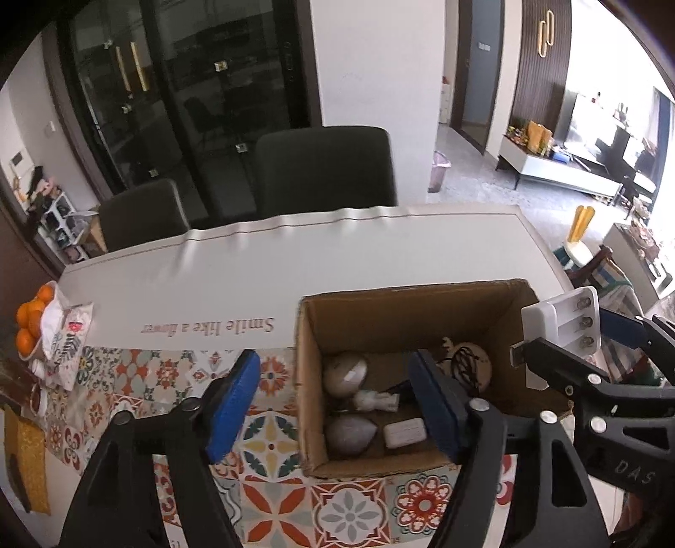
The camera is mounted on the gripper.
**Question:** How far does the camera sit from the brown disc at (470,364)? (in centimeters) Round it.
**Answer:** 26 centimeters.

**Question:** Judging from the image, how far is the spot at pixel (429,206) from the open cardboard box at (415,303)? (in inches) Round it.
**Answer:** 15 inches.

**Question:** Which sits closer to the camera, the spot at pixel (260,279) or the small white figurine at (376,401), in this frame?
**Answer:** The small white figurine at (376,401).

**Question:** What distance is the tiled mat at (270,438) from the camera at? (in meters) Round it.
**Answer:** 0.28 meters.

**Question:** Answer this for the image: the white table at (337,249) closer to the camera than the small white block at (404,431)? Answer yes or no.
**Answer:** No.

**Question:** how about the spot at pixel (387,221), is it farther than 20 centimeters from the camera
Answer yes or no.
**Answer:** Yes.

